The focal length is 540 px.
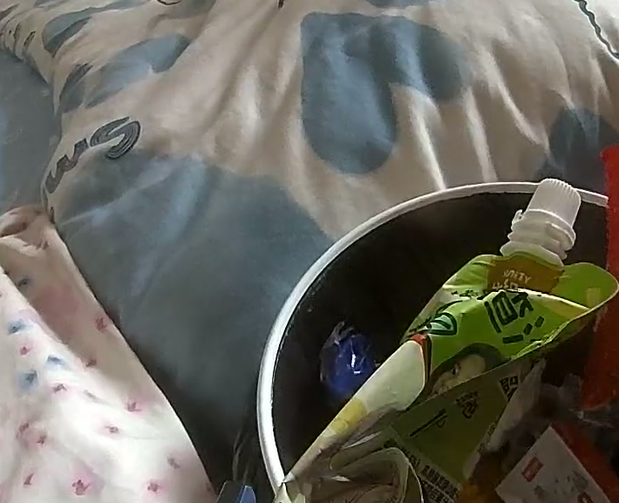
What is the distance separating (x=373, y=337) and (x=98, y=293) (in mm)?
157

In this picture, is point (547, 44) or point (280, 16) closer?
point (547, 44)

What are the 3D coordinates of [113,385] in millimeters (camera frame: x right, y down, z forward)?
(-101, 66, 257)

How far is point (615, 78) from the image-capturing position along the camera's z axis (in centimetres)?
32.4

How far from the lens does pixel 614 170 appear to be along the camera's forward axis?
0.466 ft

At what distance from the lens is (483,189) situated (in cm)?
24.1

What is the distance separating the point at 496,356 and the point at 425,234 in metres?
0.130

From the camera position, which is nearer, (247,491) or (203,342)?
(247,491)

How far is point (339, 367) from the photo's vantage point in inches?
8.46

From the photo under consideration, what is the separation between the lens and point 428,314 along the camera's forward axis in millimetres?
125

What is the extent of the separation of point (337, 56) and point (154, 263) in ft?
0.578

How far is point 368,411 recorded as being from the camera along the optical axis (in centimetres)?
10.5

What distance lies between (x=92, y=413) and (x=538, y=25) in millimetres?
358

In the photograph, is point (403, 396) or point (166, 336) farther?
point (166, 336)

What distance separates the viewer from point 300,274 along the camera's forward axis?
0.265 meters

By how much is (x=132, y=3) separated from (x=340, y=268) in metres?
0.831

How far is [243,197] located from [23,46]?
1065mm

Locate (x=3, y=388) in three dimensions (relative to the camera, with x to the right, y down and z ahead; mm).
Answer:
(-157, 63, 236)

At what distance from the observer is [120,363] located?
26.5cm

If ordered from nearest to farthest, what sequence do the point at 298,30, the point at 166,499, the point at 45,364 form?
the point at 166,499 < the point at 45,364 < the point at 298,30

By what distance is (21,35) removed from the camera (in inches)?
42.72

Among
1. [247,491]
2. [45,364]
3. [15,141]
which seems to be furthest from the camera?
[15,141]

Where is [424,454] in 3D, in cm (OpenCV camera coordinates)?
(2.7, 4.6, 11.6)
